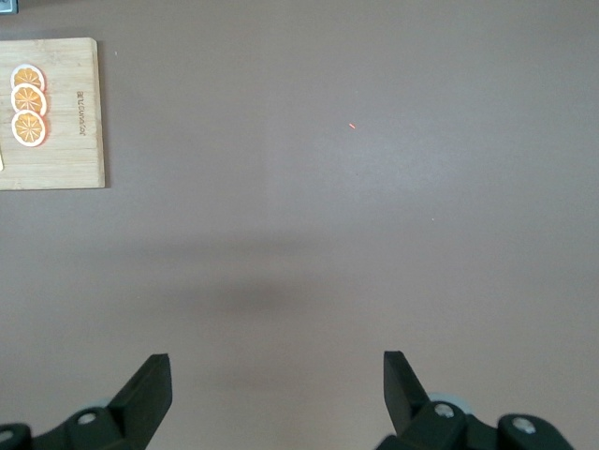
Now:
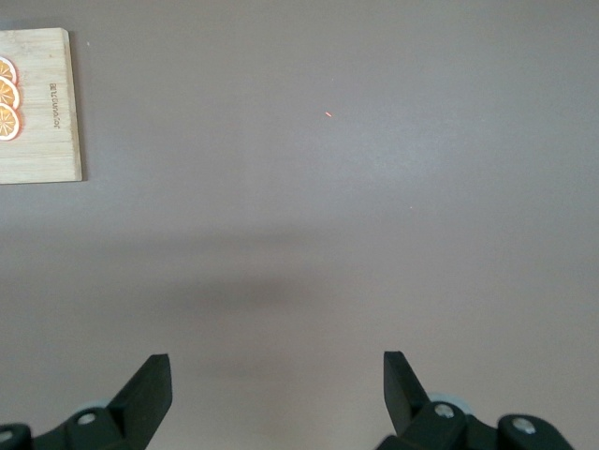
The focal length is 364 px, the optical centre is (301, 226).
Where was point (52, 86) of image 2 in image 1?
[80, 94]
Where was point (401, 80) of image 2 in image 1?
[424, 93]
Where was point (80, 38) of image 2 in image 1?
[107, 48]
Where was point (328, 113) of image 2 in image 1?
[351, 125]
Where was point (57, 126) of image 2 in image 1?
[83, 133]
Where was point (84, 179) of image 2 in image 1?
[107, 186]
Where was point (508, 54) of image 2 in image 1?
[531, 70]
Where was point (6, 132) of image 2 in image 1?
[32, 139]
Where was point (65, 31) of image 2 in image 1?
[94, 41]
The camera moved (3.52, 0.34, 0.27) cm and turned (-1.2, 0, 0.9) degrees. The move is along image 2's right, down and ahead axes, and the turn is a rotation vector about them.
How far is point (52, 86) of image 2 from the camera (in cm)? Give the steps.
In image 1: (80, 94)
Lens distortion: small
Corrected for the turn = (80, 94) rotated by (1.2, 0, -0.9) degrees = (76, 89)
Shift in x = 76 − 52 = 24 px
Pixels from centre = 76 − 301 = -225 px
Depth = (focal length × move right − pixels from centre × move ahead) / shift = (364 × 3.52 − (-225) × 0.27) / 24 = (1281.28 − (-60.75)) / 24 = 1342.03 / 24 = 55.9 cm
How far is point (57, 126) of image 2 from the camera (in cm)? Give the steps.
In image 1: (83, 133)
Lens distortion: small
Corrected for the turn = (83, 133) rotated by (1.2, 0, -0.9) degrees = (80, 128)
Shift in x = 80 − 57 = 23 px
Pixels from centre = 80 − 301 = -221 px
Depth = (focal length × move right − pixels from centre × move ahead) / shift = (364 × 3.52 − (-221) × 0.27) / 23 = (1281.28 − (-59.67)) / 23 = 1340.95 / 23 = 58.3 cm
